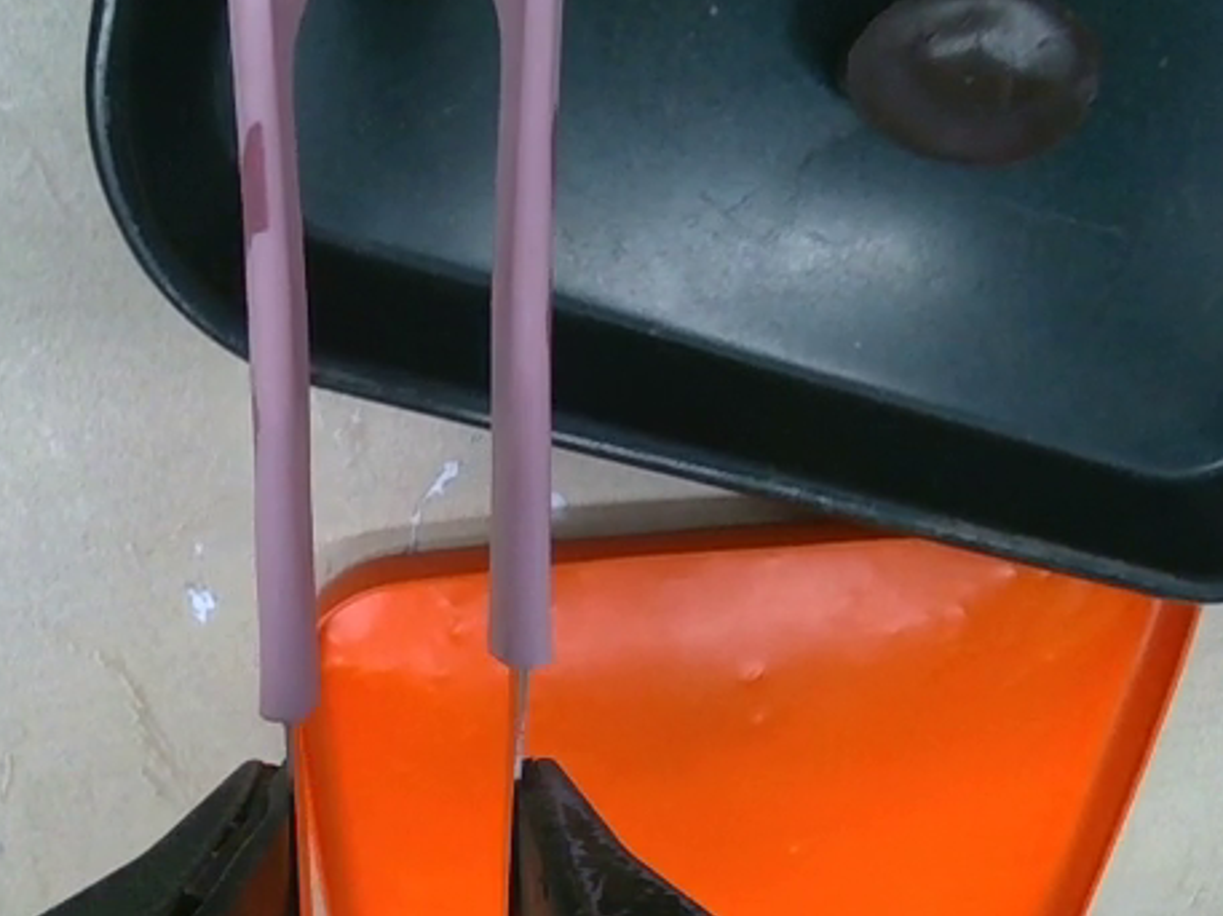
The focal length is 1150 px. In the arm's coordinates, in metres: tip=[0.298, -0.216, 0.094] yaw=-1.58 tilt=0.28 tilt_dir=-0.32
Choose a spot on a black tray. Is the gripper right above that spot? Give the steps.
Black tray: pixel (1146, 357)
Going straight down, the gripper lands at: (386, 491)
Offset right in the image: about 0.142 m
Offset up in the image: about 0.023 m
Image right, in the arm's axes = (cos(yaw), sin(yaw)) = (cos(-1.58), sin(-1.58)) = (-0.009, -1.000)
Image up, in the arm's axes = (-sin(yaw), cos(yaw)) = (1.000, -0.009)
Move = offset right * image right + offset up * image up = 0.142 * (-0.009, -1.000) + 0.023 * (1.000, -0.009) = (0.022, -0.142) m
New position = tip + move = (0.298, -0.216) + (0.022, -0.142) = (0.320, -0.358) m
Length of the move = sqrt(0.022^2 + (-0.142)^2) = 0.144 m
Lined up (within 0.02 m)? 0.144 >= 0.02, so no
